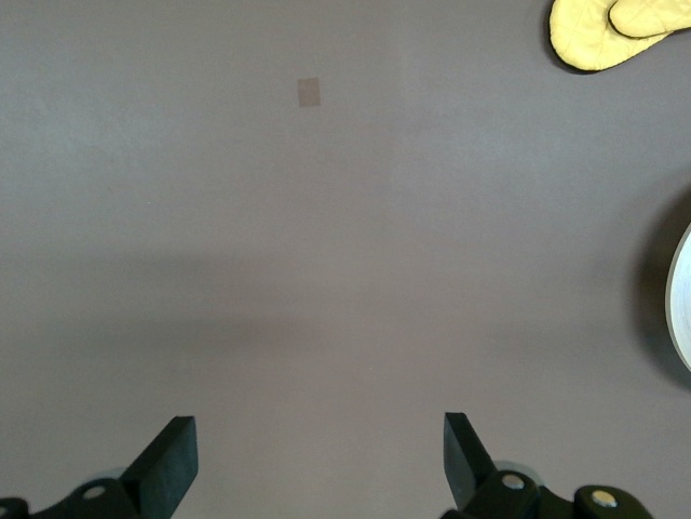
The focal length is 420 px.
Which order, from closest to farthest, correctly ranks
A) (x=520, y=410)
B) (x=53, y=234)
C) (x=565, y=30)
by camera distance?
(x=565, y=30) → (x=53, y=234) → (x=520, y=410)

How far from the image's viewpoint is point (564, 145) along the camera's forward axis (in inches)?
18.77

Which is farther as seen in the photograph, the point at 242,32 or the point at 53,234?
the point at 53,234

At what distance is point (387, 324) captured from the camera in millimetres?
508

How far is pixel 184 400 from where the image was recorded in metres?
0.522

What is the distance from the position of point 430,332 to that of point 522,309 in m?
0.115

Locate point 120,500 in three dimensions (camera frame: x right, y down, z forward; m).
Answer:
(-0.055, 0.057, 0.100)

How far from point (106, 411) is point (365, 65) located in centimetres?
52.2

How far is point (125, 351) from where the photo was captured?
1.671 feet

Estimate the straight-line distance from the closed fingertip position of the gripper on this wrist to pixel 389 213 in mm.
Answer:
347

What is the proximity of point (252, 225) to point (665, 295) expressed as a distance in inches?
20.03

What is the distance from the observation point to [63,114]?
46.1 cm

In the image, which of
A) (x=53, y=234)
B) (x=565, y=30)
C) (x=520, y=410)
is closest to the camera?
(x=565, y=30)

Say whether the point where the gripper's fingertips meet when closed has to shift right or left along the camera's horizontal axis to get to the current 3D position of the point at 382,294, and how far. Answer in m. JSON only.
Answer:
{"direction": "right", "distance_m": 0.051}

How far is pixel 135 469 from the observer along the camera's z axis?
0.116 meters

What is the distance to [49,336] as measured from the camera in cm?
50.5

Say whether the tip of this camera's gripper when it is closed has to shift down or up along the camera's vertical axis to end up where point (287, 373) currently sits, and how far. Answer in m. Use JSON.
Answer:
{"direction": "down", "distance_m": 0.072}

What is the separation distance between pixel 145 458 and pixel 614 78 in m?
0.563

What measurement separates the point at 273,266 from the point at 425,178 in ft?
0.665

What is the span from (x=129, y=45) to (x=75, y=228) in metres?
0.214

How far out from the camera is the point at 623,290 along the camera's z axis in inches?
19.99

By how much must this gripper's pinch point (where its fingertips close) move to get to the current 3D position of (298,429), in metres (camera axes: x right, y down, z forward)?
(-0.054, 0.148, 0.367)

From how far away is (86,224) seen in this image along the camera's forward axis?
0.482 metres

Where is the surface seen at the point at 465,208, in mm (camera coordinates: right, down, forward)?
(136, -65, 486)

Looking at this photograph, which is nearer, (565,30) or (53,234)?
(565,30)

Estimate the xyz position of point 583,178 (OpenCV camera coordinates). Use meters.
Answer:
(0.273, -0.099, 0.484)

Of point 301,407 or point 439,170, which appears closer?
point 439,170
